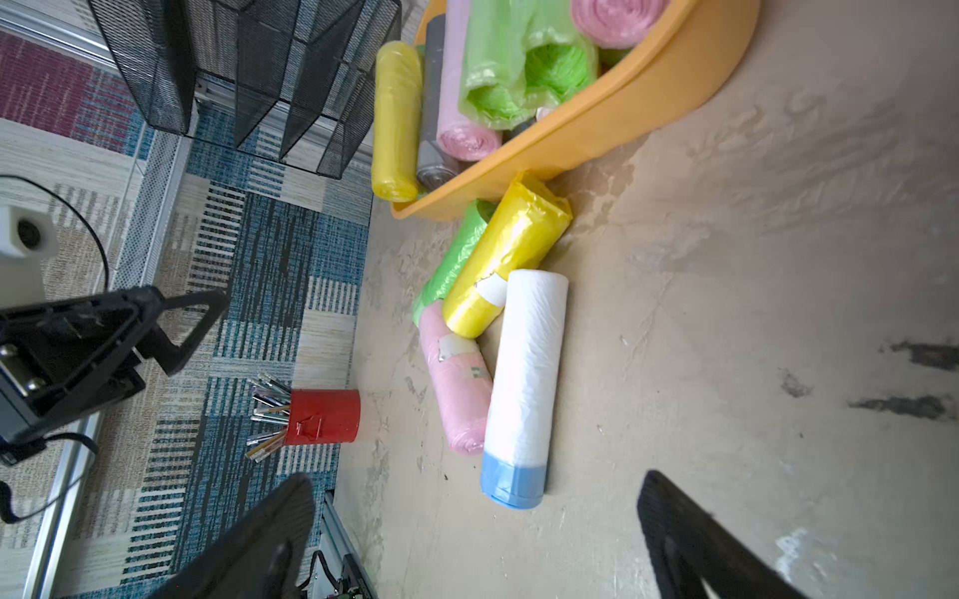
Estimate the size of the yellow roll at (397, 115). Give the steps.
Actual size: about 14.7 cm
Endpoints: (394, 201), (400, 42)
Apparent size = sqrt((400 - 394)^2 + (201 - 42)^2) = 159 px
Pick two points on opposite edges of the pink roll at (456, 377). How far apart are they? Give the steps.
Actual size: about 4.8 cm
Endpoints: (433, 384), (487, 369)
Apparent size = sqrt((487 - 433)^2 + (384 - 369)^2) = 56 px
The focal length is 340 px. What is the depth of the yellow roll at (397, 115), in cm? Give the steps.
Distance = focal length * actual size / apparent size = 340 * 14.7 / 159 = 31.4 cm
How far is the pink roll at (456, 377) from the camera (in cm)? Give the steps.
Distance = focal length * actual size / apparent size = 340 * 4.8 / 56 = 29.1 cm
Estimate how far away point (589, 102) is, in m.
0.158
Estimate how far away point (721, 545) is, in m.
0.066
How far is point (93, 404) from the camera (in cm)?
21.9
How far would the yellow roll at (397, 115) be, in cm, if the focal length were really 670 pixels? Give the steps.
Distance = focal length * actual size / apparent size = 670 * 14.7 / 159 = 61.9 cm
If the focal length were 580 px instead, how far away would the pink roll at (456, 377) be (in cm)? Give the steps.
Distance = focal length * actual size / apparent size = 580 * 4.8 / 56 = 49.7 cm
